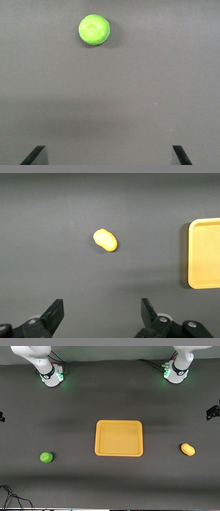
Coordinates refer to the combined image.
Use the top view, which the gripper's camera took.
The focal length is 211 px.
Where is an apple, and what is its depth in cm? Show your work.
Location: (94, 29)
Opposite edges: (83, 19), (105, 40)
Span in pixels = √((105 − 83)² + (40 − 19)²) = 30 px
True span ≈ 7.1 cm
Depth = focal length × true span ÷ span in pixels = 211 × 7.1 ÷ 30 = 49.9 cm
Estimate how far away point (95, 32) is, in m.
0.481
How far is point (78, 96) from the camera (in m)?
0.581
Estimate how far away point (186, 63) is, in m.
0.553
